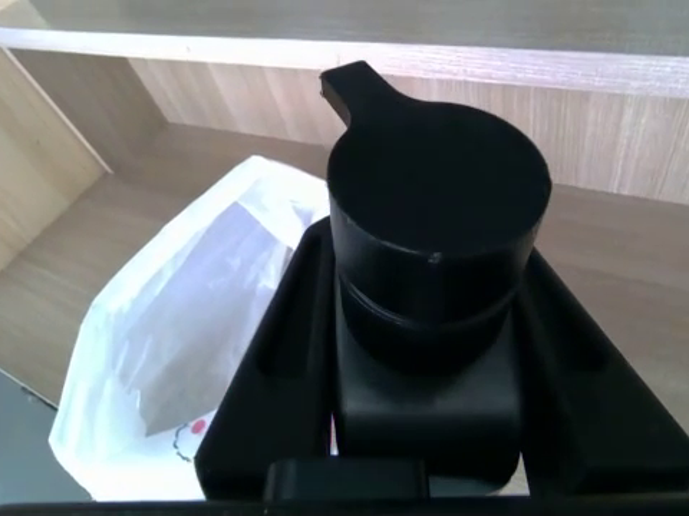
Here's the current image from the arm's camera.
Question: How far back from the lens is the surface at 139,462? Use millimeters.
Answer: 375 mm

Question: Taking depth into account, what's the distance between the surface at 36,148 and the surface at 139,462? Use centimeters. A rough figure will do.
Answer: 57 cm

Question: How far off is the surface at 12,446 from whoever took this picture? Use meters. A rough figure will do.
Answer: 1.41 m

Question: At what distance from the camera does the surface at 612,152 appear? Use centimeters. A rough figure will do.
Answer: 48 cm

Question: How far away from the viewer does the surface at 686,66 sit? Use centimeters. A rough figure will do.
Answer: 27 cm

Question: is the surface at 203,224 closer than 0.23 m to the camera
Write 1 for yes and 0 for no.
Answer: 0

